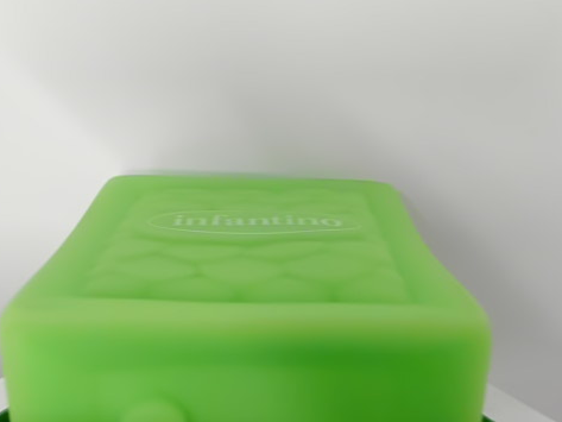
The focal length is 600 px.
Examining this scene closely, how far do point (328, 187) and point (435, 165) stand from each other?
0.073 ft

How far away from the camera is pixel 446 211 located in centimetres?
12.2

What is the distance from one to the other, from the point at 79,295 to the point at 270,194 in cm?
4.4

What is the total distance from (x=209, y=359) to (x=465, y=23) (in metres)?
0.08

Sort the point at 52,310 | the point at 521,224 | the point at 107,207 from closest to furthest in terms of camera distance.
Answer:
the point at 52,310 → the point at 107,207 → the point at 521,224

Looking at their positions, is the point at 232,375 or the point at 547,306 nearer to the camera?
the point at 232,375

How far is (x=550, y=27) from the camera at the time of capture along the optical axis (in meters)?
0.11

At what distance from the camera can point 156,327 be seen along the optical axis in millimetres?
67

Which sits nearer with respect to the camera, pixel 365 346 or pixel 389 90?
pixel 365 346

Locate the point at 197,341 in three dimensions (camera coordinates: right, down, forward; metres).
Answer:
(-0.009, 0.015, 0.067)

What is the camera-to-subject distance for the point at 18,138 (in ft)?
0.37

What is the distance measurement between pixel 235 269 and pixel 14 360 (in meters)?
0.03

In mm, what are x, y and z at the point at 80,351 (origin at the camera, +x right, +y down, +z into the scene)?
(-22, 16, 67)

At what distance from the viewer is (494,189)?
0.12m

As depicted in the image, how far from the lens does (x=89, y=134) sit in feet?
0.37

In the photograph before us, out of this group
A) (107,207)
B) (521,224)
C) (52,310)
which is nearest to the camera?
(52,310)

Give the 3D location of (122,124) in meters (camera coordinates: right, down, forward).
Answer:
(-0.030, -0.017, 0.113)

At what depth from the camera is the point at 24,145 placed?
0.372 feet

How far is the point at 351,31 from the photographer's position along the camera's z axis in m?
0.11

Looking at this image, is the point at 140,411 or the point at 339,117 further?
the point at 339,117

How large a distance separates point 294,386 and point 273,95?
6.0 cm

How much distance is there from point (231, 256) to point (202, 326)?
0.66 inches

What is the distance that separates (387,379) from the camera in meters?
0.07
